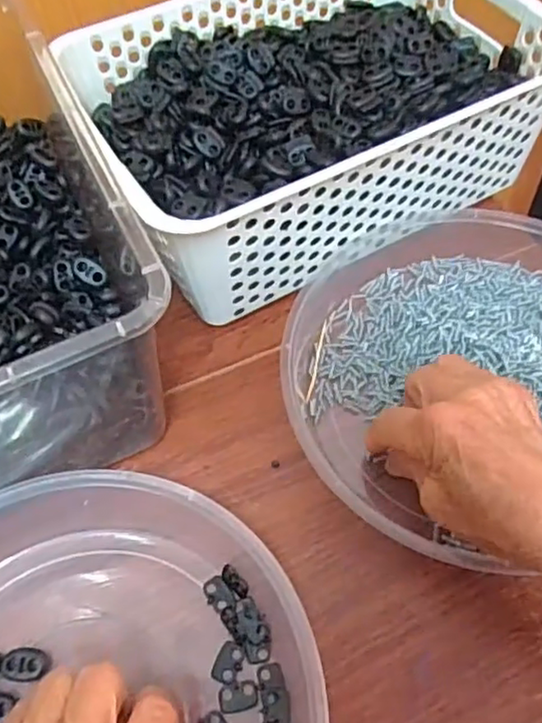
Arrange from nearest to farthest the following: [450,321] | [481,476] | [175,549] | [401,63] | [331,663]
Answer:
[481,476] → [331,663] → [175,549] → [450,321] → [401,63]

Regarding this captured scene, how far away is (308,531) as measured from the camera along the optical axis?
356 mm

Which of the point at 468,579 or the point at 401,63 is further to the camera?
the point at 401,63

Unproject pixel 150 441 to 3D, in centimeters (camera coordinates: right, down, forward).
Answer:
(-7.1, 4.7, 38.4)

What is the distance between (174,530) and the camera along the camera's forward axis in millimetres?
354

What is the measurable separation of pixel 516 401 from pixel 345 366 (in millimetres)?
126

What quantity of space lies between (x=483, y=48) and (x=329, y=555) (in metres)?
0.382

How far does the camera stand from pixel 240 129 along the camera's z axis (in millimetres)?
424

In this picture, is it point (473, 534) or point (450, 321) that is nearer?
point (473, 534)

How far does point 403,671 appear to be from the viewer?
0.318 metres

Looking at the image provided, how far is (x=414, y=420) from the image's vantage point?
295mm

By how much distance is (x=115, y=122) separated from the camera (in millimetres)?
411

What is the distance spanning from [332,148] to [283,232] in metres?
0.073

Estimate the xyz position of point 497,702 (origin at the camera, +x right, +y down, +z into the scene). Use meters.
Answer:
(0.109, 0.163, 0.310)

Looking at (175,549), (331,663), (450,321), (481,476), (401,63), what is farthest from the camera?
(401,63)

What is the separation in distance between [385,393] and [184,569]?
0.503 feet

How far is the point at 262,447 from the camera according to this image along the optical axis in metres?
0.387

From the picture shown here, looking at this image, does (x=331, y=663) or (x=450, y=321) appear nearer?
(x=331, y=663)

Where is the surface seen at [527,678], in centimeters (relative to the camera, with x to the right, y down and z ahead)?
(12.5, 15.3, 31.3)

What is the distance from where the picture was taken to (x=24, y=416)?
0.305 meters

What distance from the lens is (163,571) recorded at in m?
0.349

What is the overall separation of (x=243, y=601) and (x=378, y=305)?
0.674ft

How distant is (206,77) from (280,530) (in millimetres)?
302
